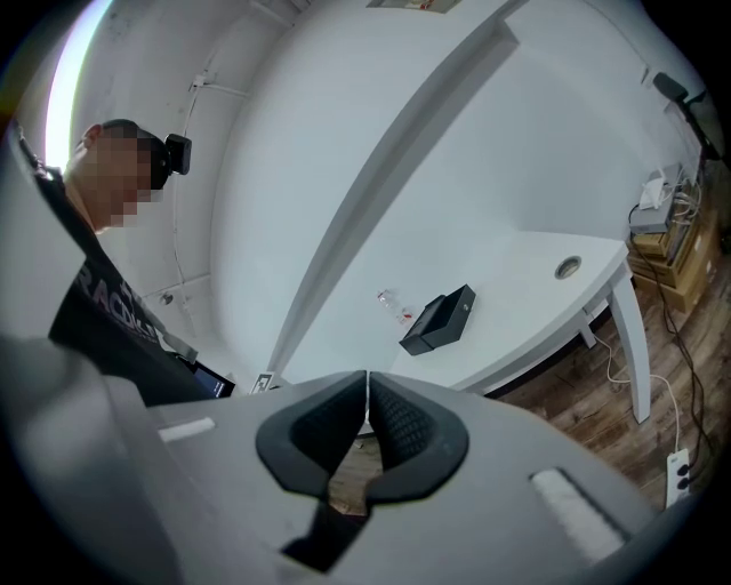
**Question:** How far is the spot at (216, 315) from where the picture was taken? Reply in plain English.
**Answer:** The distance between the lens and the spot at (216, 315) is 85.6 inches.

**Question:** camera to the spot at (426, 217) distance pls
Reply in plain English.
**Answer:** The spot at (426, 217) sits 29.2 inches from the camera.

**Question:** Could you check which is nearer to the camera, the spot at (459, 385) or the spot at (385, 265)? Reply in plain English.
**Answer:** Between the spot at (459, 385) and the spot at (385, 265), the lens is nearest to the spot at (459, 385).

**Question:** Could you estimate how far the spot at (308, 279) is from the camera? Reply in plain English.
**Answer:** Seen from the camera, the spot at (308, 279) lies at a depth of 41.6 inches.

